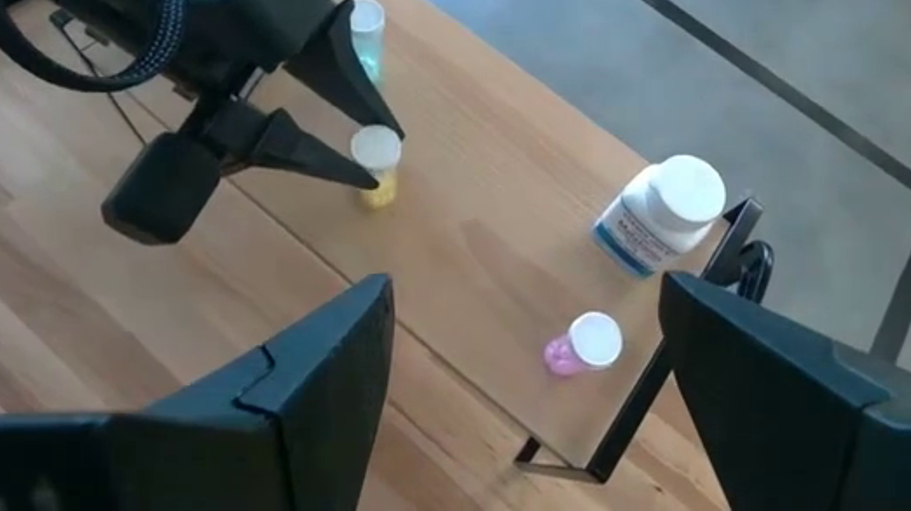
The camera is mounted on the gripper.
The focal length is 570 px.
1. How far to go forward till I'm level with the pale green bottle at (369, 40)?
About 25.5 cm.
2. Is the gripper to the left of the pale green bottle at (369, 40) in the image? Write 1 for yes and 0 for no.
0
